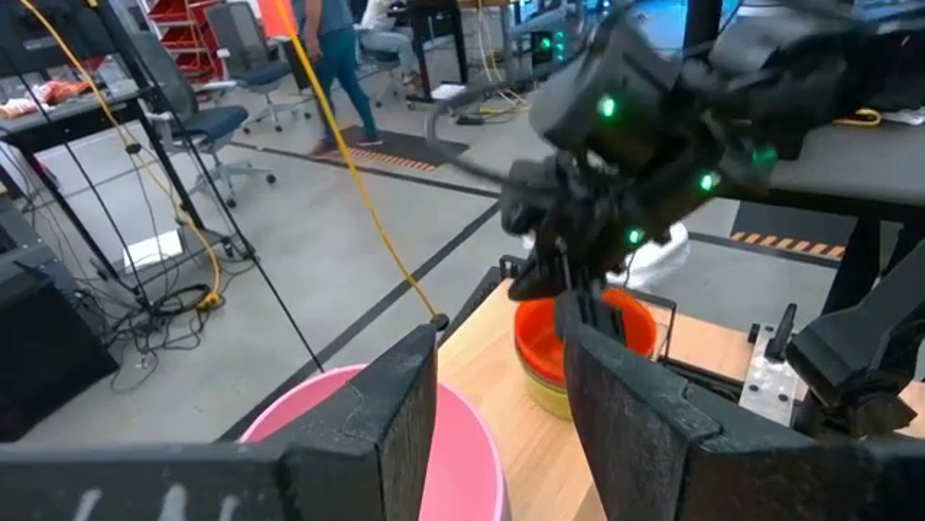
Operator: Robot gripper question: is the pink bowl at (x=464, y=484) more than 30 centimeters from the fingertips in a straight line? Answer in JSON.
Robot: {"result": false}
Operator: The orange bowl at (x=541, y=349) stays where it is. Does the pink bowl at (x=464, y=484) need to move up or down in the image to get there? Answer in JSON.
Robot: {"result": "up"}
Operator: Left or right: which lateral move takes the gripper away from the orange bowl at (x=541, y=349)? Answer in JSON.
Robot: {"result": "left"}
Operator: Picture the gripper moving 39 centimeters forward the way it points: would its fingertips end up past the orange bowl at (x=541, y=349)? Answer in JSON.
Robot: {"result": true}
